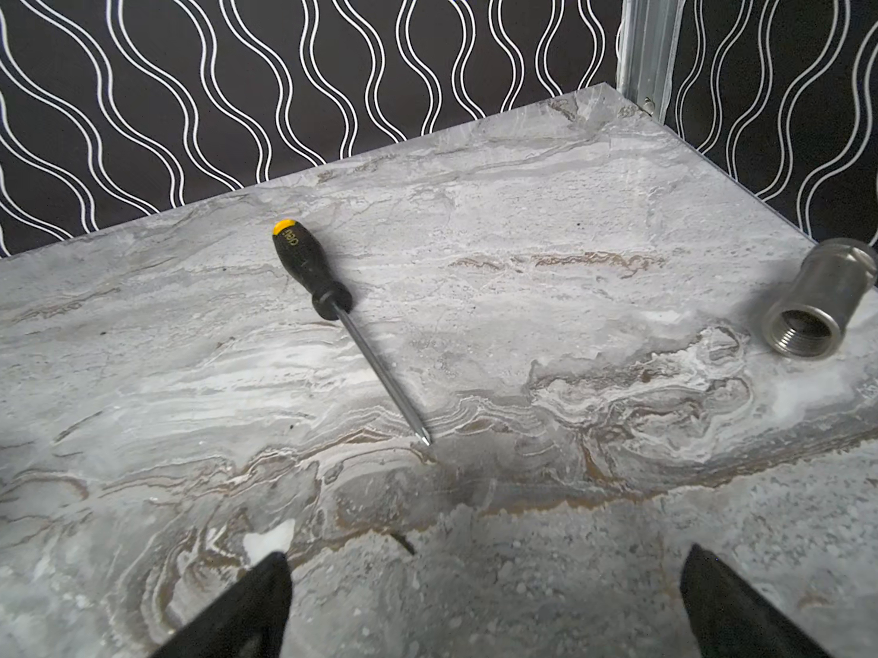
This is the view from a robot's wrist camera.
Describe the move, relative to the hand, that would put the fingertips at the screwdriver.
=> I'd say 12.5 cm to the left, 2.8 cm up and 18.8 cm forward.
